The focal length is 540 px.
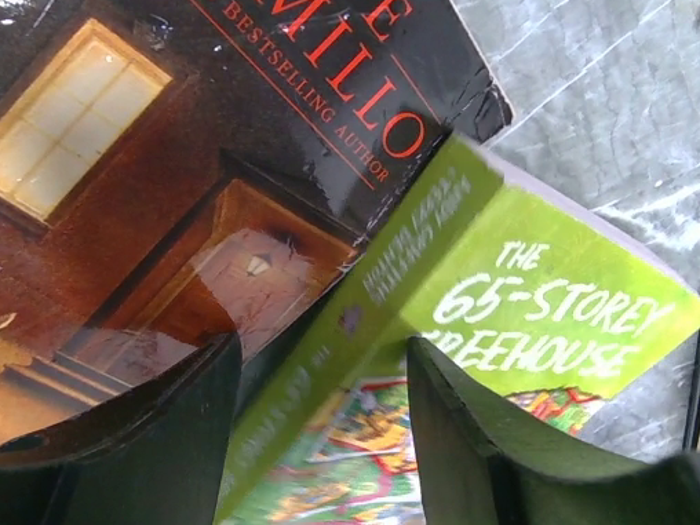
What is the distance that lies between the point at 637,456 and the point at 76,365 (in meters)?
0.352

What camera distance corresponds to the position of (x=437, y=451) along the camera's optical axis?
10.0 centimetres

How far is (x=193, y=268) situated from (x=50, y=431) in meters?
0.056

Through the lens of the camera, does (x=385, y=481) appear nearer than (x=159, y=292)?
No

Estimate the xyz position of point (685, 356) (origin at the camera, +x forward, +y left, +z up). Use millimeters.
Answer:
(292, -183, -51)

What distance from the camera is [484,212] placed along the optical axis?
129 millimetres

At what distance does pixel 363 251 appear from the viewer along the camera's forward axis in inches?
5.78

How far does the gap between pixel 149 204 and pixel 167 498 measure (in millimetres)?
60

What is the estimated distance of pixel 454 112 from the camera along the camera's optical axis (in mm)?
132

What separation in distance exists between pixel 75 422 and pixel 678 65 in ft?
0.641

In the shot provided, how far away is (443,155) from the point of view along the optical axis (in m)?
0.136

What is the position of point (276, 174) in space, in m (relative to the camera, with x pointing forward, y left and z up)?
(0.124, 0.017, 0.020)

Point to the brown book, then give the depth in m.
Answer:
[112, 194], 0.112 m

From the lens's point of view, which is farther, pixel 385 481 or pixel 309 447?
pixel 385 481

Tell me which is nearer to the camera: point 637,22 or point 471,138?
point 471,138

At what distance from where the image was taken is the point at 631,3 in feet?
0.508

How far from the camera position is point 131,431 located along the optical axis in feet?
0.258

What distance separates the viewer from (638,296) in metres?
0.180
